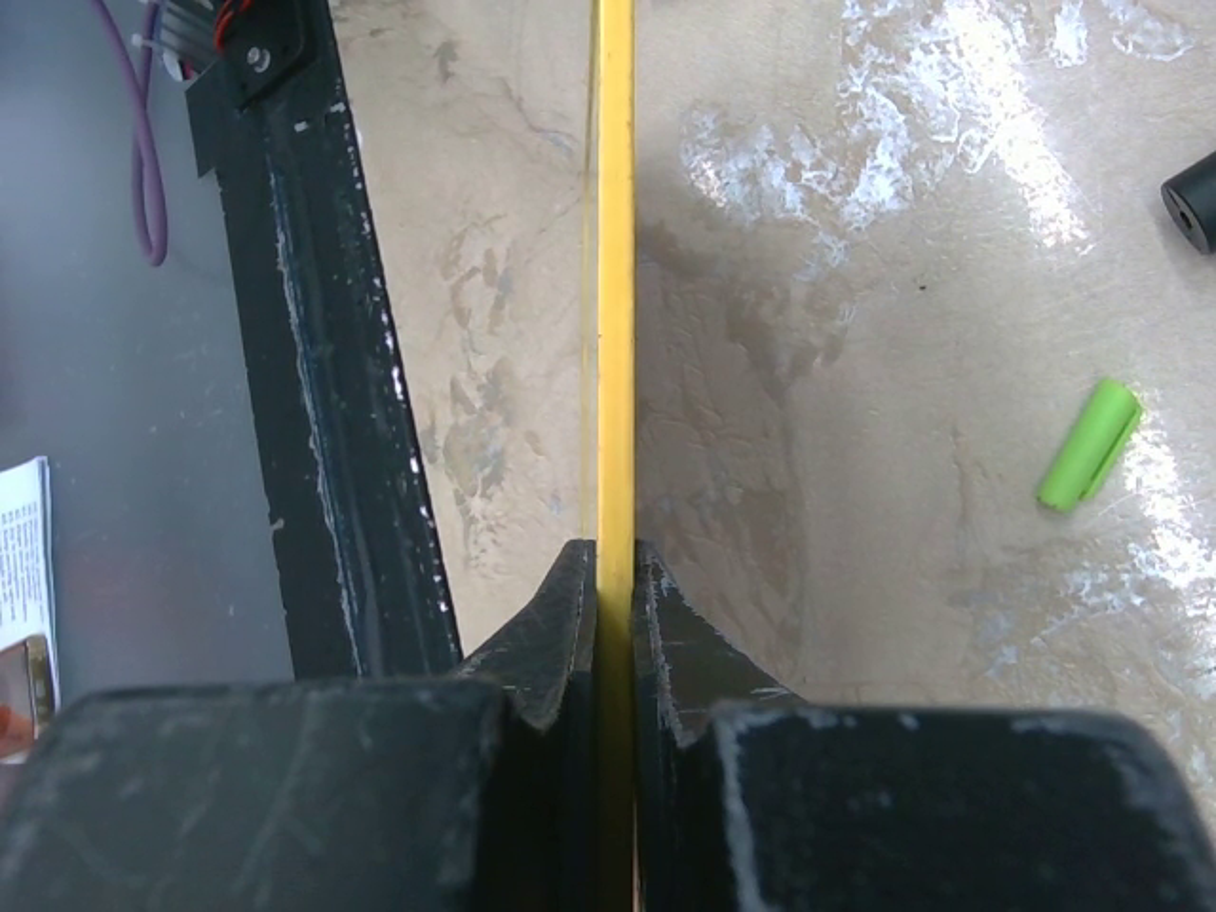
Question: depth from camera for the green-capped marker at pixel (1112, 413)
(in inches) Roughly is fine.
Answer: approximately 9 in

